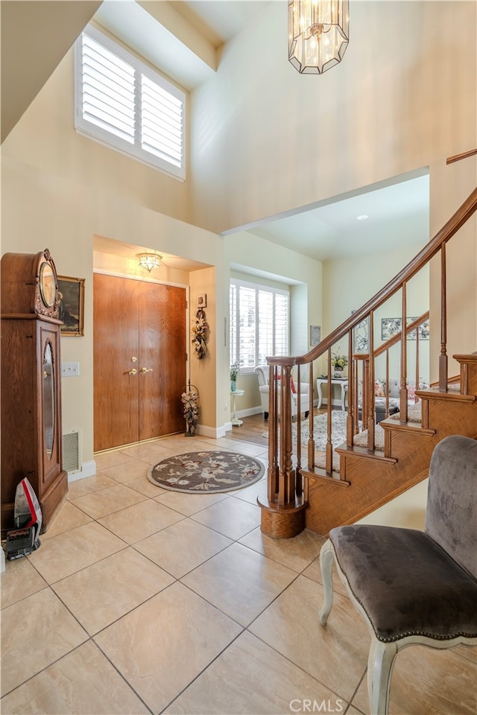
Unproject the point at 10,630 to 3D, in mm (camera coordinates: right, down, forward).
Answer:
(-1063, 1275, 1517)

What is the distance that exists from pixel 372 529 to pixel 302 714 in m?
0.69

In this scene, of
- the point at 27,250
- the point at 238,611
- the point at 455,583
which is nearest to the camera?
the point at 455,583

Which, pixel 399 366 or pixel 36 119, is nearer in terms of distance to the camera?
pixel 36 119

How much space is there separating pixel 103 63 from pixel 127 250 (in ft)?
7.42

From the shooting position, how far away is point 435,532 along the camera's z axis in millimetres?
1396

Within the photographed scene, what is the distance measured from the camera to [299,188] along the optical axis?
370cm

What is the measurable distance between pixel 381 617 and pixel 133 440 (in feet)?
12.7

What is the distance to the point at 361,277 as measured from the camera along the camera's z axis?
7141 mm

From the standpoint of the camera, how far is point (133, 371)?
4.35 meters

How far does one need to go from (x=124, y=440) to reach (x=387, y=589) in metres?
3.81

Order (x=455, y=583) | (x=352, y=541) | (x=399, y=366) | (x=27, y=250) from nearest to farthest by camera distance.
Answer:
(x=455, y=583) < (x=352, y=541) < (x=27, y=250) < (x=399, y=366)

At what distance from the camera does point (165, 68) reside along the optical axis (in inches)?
181

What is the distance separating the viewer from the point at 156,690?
125cm

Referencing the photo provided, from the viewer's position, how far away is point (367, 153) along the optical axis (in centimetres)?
320

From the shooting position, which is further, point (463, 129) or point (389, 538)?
point (463, 129)

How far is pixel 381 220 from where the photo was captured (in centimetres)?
592

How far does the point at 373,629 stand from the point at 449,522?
53 centimetres

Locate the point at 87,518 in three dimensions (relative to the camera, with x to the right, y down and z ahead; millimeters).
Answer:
(-1176, 1258, 2531)

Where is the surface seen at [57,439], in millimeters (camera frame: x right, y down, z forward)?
(-1589, 721, 2844)

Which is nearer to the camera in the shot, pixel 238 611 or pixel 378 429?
pixel 238 611

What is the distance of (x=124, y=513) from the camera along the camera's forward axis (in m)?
2.61

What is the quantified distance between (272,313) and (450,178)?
4513 mm
